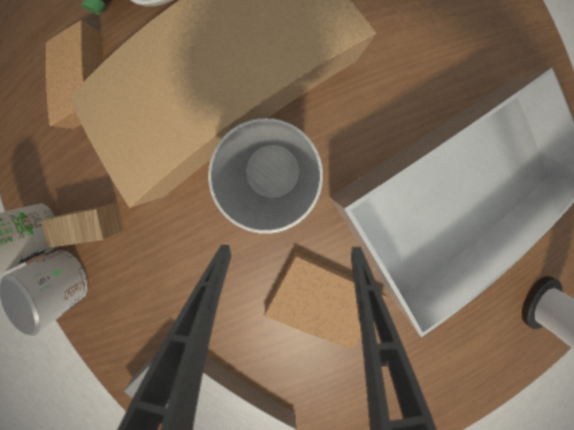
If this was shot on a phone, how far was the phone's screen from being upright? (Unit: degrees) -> approximately 80 deg
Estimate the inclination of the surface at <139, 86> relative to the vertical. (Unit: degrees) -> approximately 90 deg
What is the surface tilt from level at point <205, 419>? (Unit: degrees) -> approximately 0 deg
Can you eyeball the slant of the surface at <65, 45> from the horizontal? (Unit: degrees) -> approximately 0 deg
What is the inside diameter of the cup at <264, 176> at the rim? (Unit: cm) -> approximately 7.3 centimeters
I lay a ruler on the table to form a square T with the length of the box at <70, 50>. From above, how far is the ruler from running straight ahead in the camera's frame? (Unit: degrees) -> approximately 76 deg
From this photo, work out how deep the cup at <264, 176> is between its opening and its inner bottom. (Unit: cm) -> approximately 10.9 centimeters
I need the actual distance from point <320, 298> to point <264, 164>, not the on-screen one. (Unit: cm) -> approximately 15.6 centimeters
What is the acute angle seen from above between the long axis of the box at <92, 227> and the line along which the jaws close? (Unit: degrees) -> approximately 8 deg
